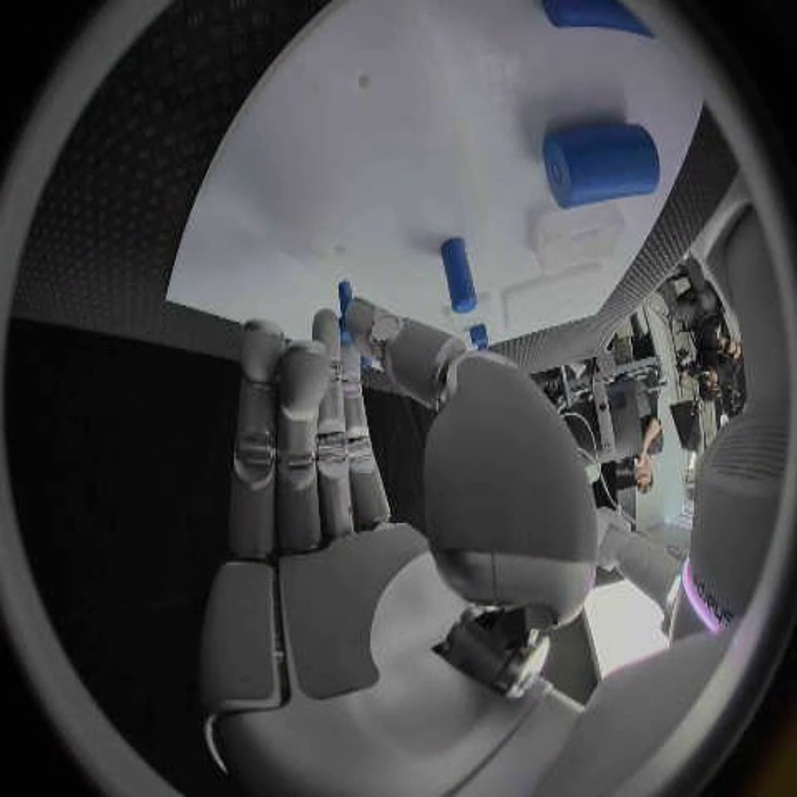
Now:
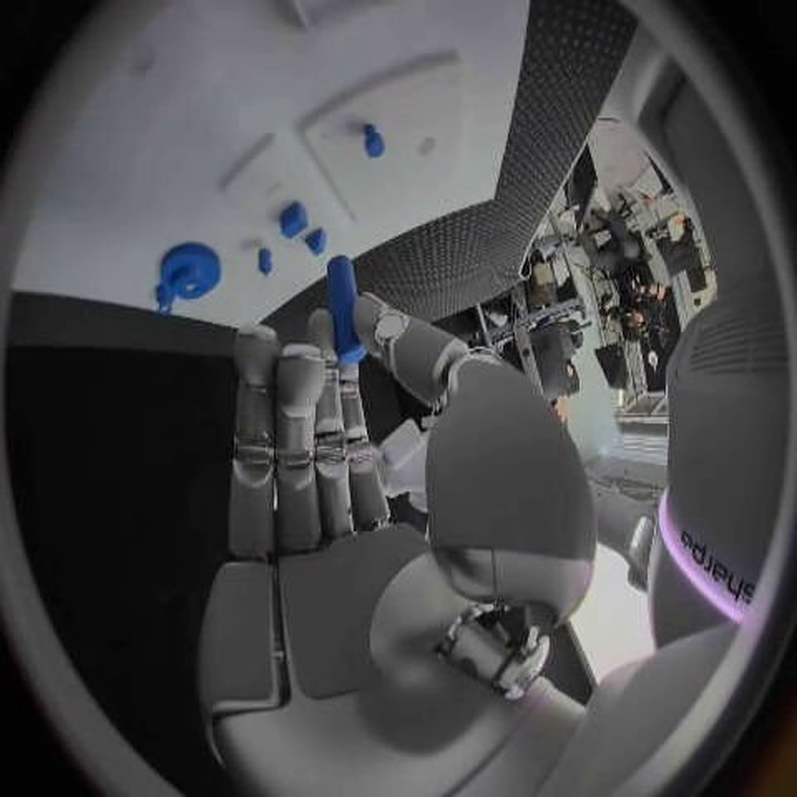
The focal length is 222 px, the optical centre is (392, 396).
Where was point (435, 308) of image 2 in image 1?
[532, 368]
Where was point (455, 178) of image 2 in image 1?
[576, 308]
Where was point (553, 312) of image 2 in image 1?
[631, 370]
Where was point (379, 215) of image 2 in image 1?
[523, 325]
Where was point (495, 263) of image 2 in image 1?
[587, 342]
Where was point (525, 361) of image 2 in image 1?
[601, 415]
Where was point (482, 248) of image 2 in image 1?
[580, 335]
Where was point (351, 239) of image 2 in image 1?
[499, 336]
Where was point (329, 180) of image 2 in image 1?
[507, 313]
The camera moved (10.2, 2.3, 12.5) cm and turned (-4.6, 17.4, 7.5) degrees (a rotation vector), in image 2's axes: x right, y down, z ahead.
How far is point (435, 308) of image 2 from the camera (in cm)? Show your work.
In image 1: (532, 368)
Lens distortion: too large to triangulate
Depth ≈ 56.9 cm
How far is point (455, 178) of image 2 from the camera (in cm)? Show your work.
In image 1: (576, 308)
Lens distortion: too large to triangulate
Depth ≈ 17.8 cm
